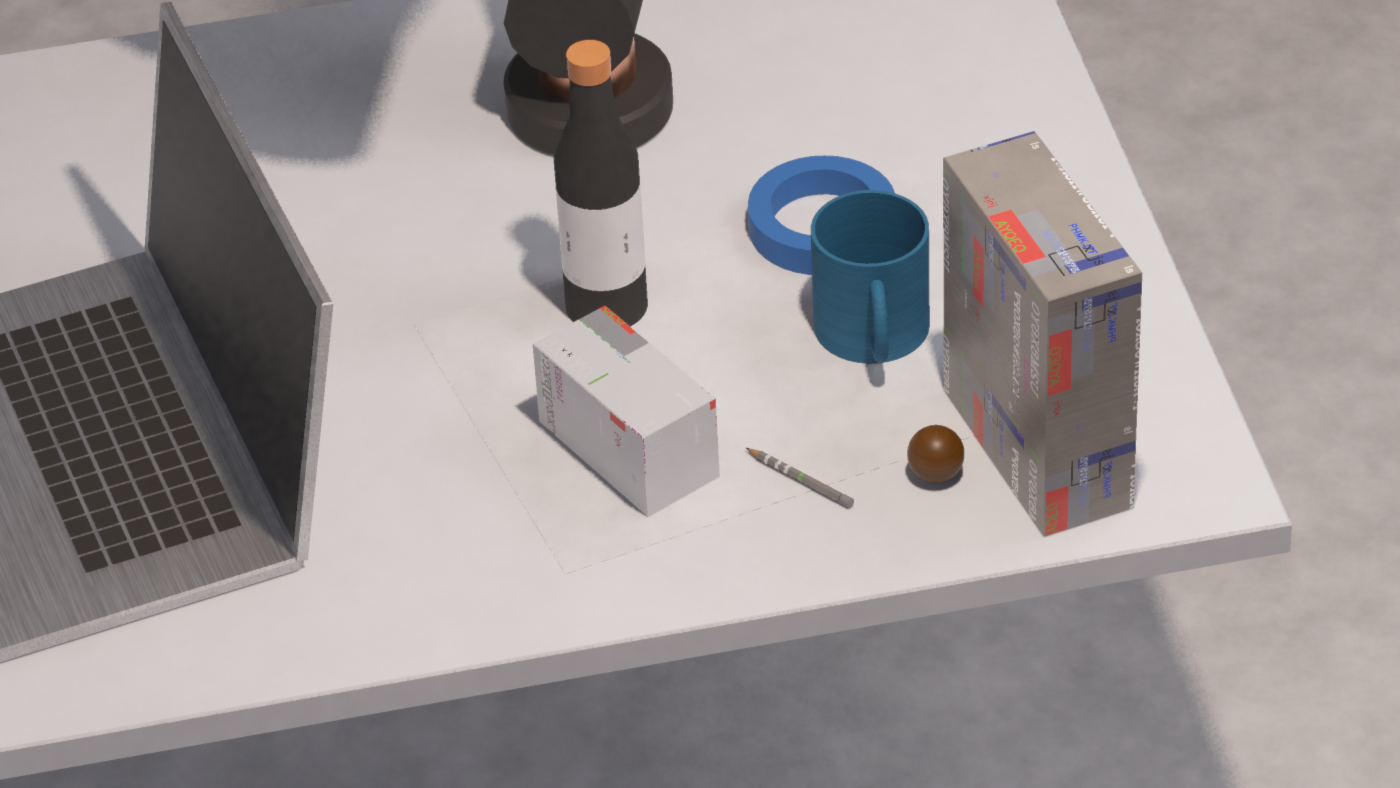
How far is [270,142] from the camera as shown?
3.264 m

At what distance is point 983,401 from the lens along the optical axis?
294.8cm

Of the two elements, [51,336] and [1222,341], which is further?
[1222,341]

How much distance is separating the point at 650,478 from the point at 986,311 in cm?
25.6

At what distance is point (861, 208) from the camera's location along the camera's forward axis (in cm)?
305.6

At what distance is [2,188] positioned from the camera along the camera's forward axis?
3236 millimetres

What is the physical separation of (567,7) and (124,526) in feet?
1.714

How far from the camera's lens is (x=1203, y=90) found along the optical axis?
4.286 meters

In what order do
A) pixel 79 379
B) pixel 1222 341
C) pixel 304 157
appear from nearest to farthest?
pixel 79 379, pixel 304 157, pixel 1222 341

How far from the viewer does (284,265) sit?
9.306 ft

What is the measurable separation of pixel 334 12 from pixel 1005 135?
21.70 inches

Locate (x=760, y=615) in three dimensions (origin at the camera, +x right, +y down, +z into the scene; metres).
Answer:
(0.041, 0.149, 2.868)

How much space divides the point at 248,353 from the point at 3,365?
22.5cm

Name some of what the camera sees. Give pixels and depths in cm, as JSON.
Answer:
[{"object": "ball", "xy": [935, 453], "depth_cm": 292.8}, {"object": "bottle", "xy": [599, 196], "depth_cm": 299.9}]

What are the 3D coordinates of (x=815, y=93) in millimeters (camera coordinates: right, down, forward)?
(89, -231, 3281)

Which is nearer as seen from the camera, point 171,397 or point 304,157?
point 171,397

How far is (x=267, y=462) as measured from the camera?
115.70 inches

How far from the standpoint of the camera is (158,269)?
3.129 m
